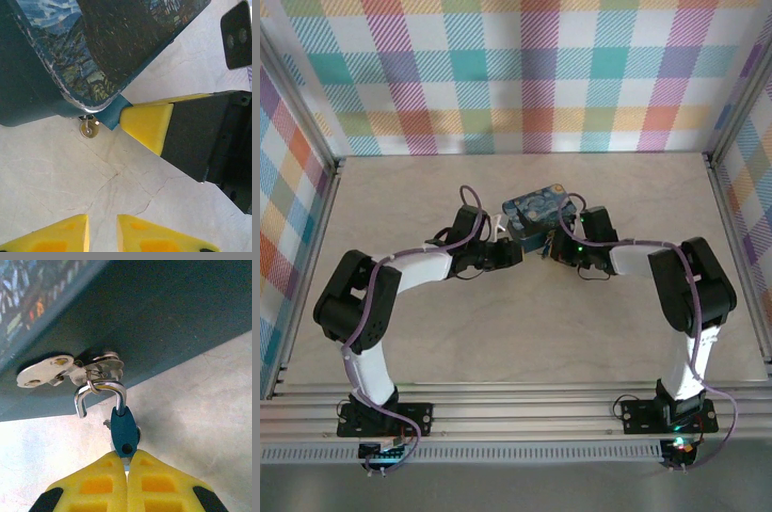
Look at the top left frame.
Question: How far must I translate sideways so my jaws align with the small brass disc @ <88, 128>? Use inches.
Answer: I'd say 0.4 inches left.

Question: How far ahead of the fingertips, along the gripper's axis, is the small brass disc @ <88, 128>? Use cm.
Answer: 9.4 centimetres ahead.

